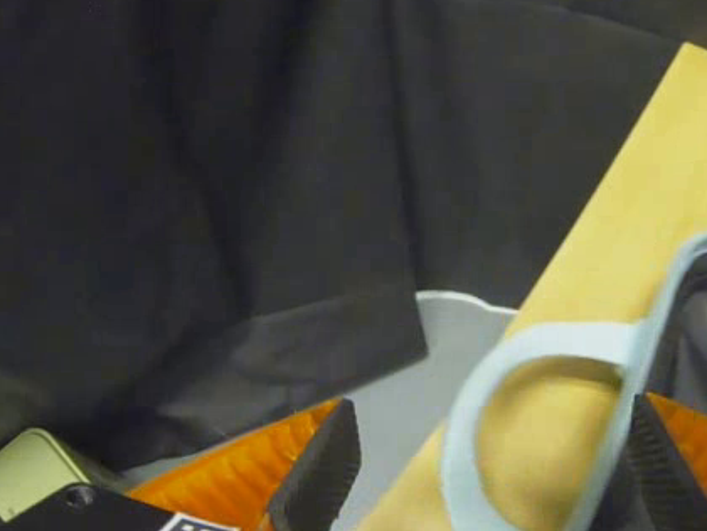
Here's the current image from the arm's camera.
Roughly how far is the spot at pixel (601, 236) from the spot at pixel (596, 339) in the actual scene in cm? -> 13.6 centimetres.
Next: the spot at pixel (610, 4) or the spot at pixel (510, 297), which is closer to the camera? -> The spot at pixel (610, 4).
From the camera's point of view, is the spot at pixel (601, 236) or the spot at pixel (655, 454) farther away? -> The spot at pixel (601, 236).
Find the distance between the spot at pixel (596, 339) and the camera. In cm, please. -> 22.8 centimetres.
